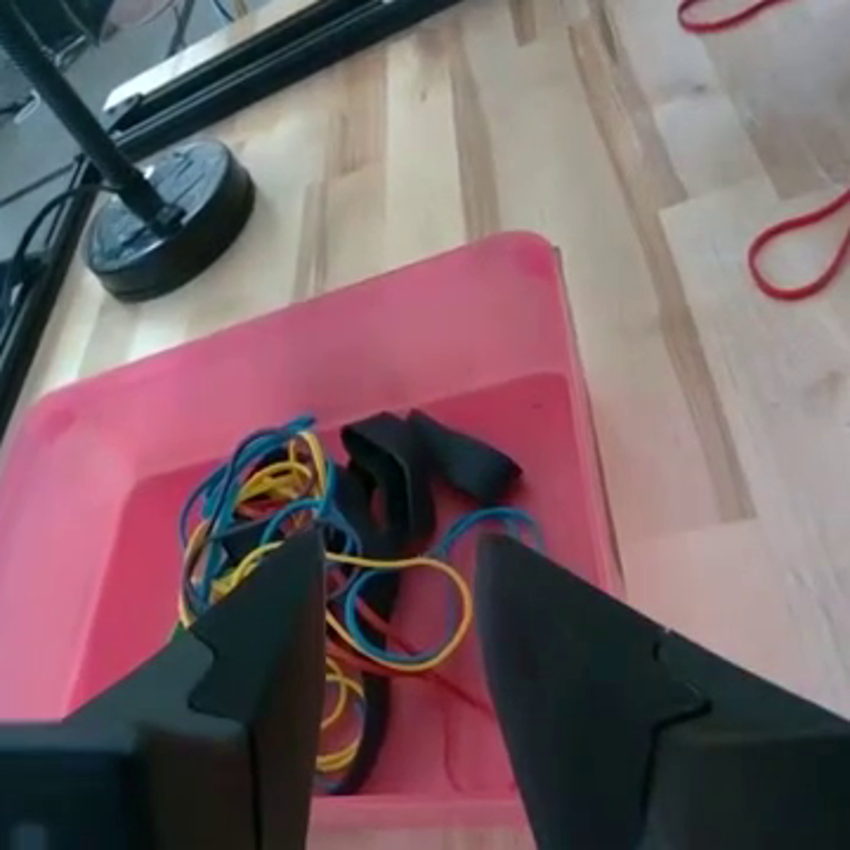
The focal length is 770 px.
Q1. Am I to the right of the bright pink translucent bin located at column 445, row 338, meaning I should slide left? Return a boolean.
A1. False

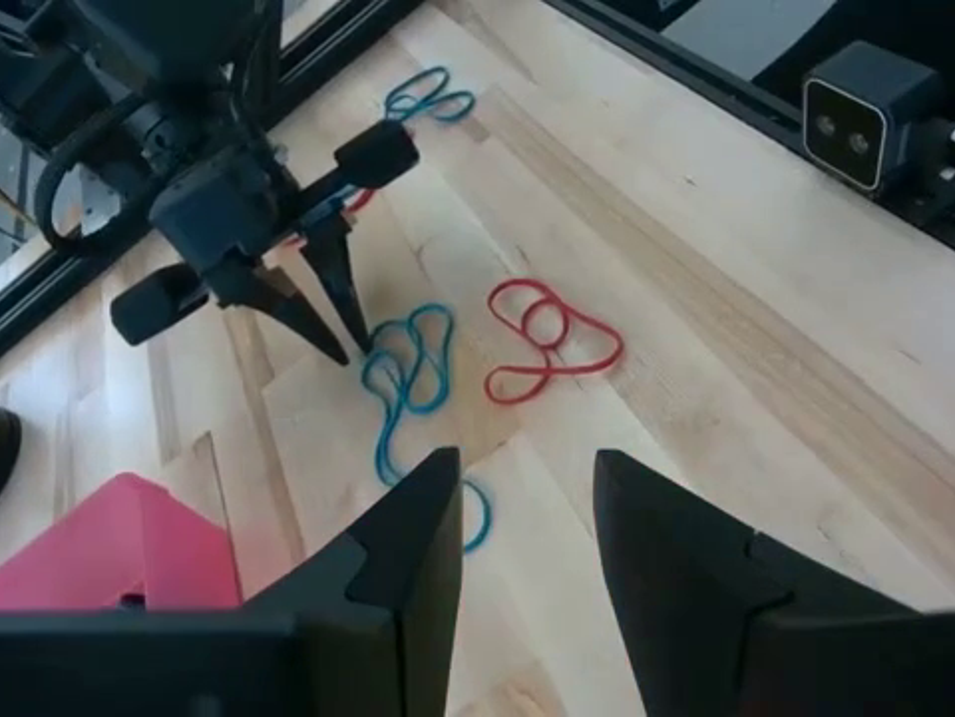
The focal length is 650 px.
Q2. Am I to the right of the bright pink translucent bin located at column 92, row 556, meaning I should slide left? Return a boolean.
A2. True

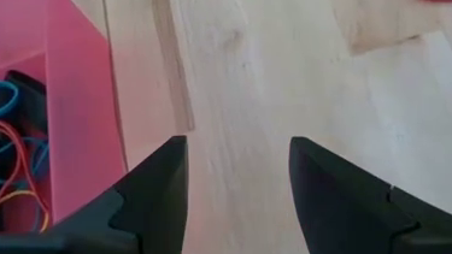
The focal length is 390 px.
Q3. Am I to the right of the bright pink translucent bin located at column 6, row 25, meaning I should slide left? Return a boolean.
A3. True

